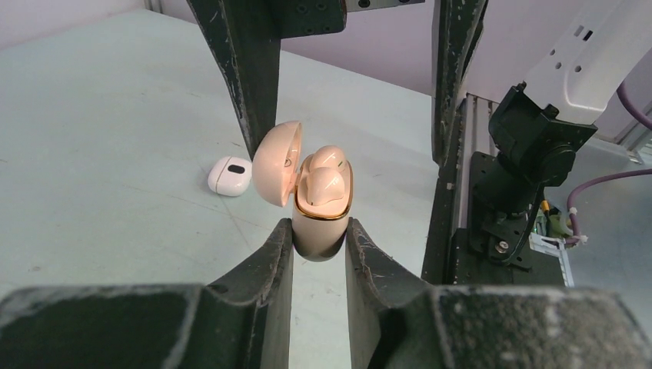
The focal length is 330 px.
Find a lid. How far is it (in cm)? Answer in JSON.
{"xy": [274, 165], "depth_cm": 11.7}
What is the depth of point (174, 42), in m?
0.631
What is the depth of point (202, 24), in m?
0.129
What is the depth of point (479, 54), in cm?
61.4
